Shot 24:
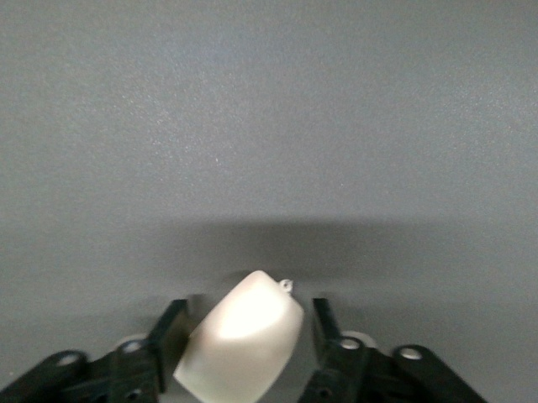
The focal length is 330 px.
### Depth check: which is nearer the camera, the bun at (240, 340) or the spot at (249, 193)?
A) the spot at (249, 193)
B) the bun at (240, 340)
B

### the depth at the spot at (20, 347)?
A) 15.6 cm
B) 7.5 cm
A

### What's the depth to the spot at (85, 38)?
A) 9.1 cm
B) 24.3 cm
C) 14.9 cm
C

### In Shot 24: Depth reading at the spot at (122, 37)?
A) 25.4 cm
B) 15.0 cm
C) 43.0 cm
B

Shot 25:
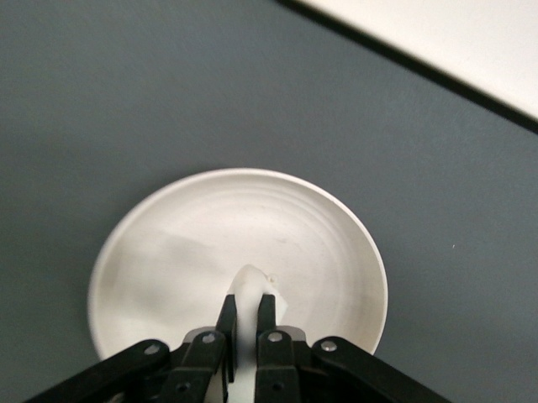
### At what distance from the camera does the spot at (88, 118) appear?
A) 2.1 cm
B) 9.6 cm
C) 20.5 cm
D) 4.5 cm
C

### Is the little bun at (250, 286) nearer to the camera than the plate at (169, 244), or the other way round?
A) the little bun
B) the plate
A

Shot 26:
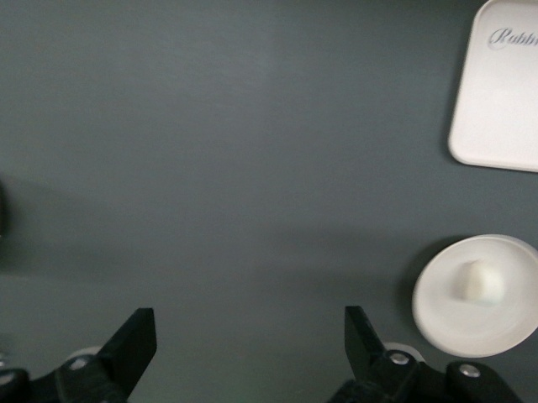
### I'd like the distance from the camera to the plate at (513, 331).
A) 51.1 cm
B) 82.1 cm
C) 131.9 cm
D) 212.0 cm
A

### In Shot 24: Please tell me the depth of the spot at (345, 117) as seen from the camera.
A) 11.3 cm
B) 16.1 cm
B

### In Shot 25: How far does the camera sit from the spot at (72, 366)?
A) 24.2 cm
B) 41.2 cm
A

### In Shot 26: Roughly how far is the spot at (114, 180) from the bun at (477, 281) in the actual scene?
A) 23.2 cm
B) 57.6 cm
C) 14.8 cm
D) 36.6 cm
B

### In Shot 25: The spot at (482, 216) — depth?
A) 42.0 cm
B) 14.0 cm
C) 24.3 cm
C

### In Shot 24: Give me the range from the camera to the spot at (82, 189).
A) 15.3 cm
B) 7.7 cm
A

